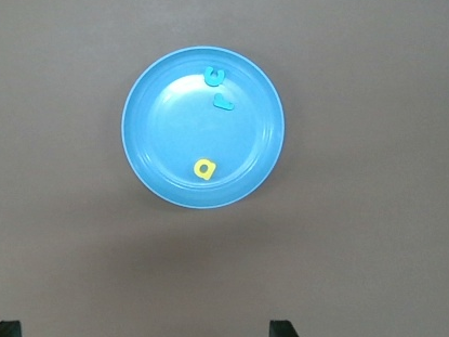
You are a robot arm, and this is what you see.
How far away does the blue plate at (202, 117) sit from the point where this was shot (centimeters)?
53

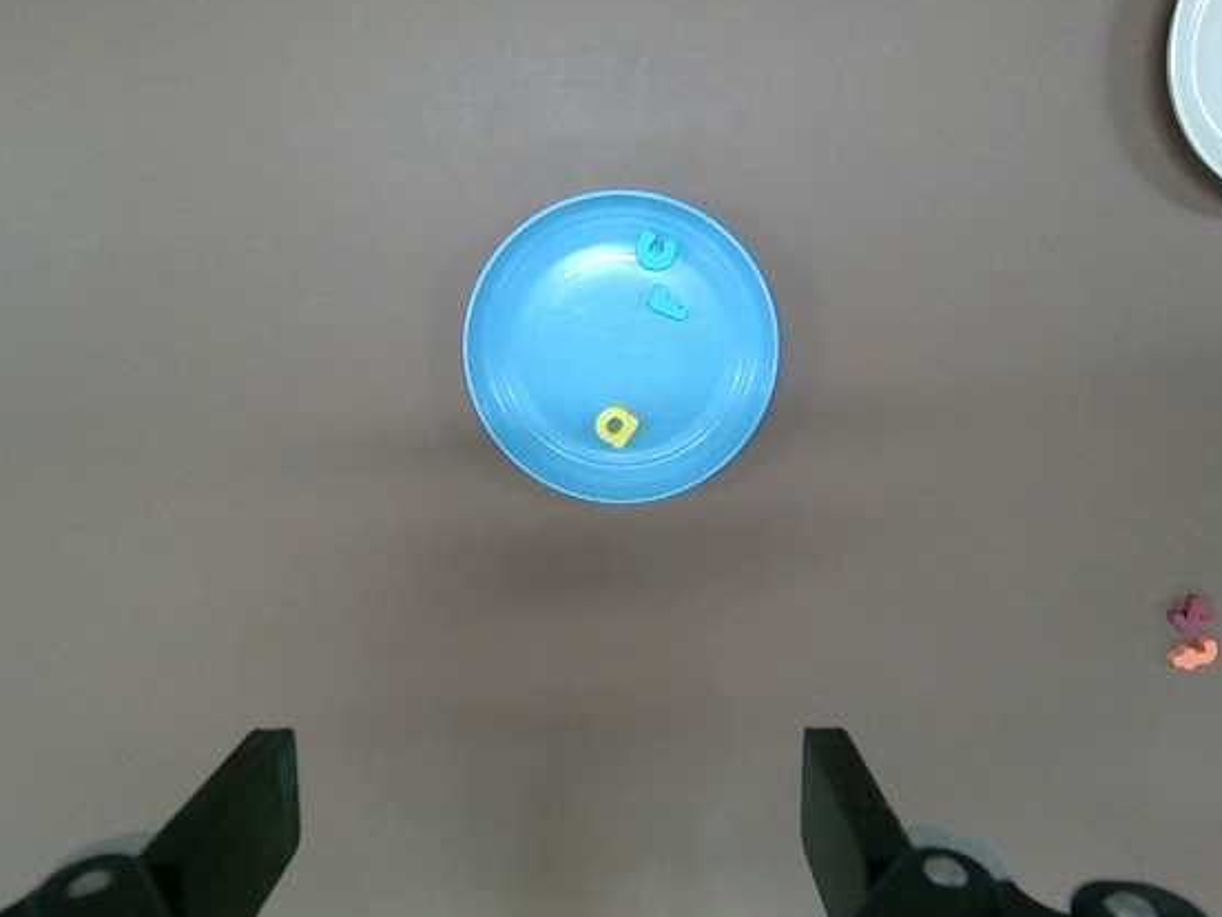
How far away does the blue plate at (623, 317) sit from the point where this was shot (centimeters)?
55

